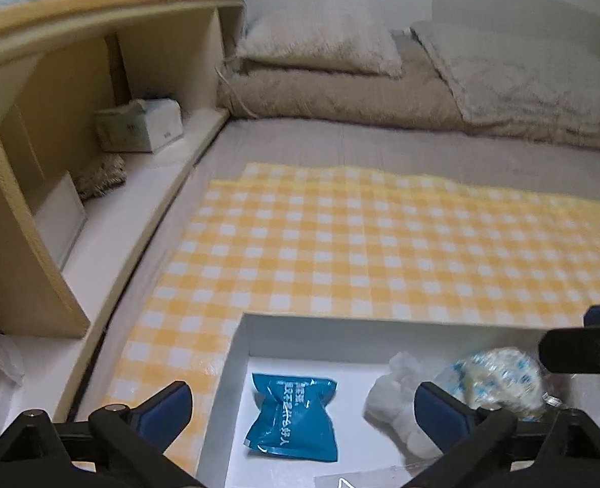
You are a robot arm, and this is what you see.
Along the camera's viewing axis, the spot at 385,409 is 24 centimeters out.
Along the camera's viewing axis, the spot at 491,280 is 40 centimeters out.
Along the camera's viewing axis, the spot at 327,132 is 75 centimeters out.
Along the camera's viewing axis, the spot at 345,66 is 79 centimeters out.
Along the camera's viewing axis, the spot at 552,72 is 78 centimeters out.
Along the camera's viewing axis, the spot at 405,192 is 55 centimeters out.
